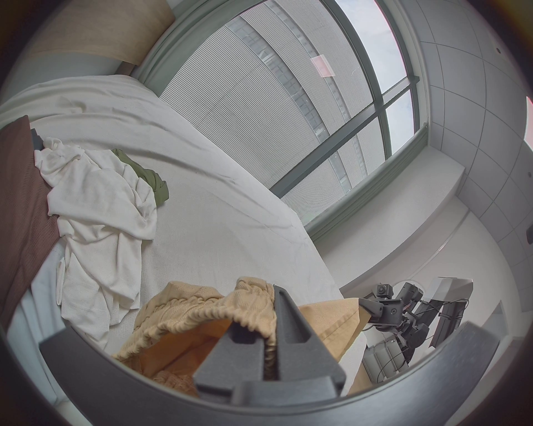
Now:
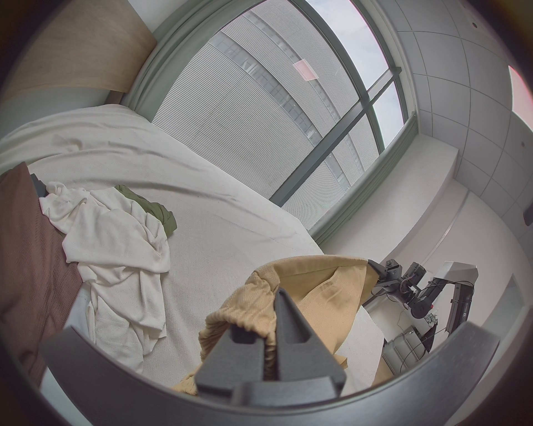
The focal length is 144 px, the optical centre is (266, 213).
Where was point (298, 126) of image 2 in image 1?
[307, 121]
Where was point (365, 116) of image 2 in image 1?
[376, 119]
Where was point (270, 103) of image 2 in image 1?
[282, 92]
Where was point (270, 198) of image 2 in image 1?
[270, 188]
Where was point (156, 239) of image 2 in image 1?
[144, 204]
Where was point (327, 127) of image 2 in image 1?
[336, 126]
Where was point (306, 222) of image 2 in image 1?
[302, 217]
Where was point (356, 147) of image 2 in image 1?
[363, 150]
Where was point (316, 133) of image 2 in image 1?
[324, 131]
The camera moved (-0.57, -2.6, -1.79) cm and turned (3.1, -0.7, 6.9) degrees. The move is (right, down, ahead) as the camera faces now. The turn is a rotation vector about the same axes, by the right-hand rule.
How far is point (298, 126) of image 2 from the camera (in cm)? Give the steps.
Same point in image 1: (307, 121)
Lens distortion: too large to triangulate
Depth ~ 120.7 cm
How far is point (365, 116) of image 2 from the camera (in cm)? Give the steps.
Same point in image 1: (376, 119)
Lens distortion: too large to triangulate
Depth ~ 127.4 cm
